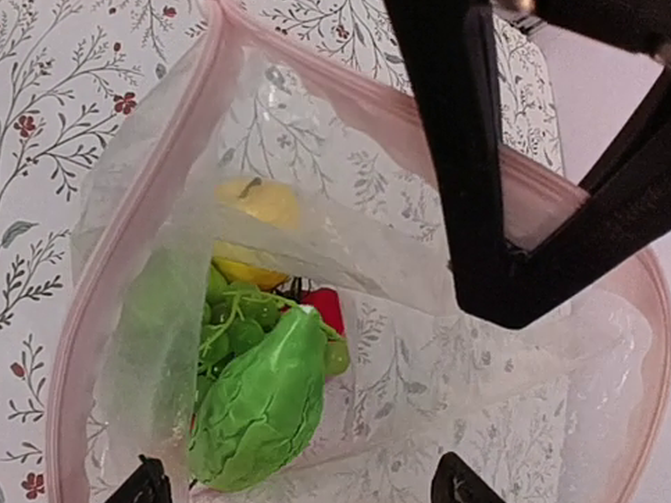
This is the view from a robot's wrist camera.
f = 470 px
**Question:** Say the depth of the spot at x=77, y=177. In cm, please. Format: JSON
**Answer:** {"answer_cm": 28.7}

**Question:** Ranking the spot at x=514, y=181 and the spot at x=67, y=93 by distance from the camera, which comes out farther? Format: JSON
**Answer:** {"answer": "spot at x=67, y=93"}

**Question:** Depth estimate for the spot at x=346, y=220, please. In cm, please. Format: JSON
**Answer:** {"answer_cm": 40.3}

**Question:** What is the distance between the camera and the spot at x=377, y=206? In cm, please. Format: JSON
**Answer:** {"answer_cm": 42.4}

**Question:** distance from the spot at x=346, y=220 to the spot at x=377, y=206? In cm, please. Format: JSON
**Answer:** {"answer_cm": 3.8}

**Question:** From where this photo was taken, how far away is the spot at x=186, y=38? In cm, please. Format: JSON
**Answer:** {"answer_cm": 35.0}

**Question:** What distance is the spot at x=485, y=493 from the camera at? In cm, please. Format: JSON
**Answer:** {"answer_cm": 7.6}

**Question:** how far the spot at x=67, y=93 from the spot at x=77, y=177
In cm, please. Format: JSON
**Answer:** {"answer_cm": 6.6}

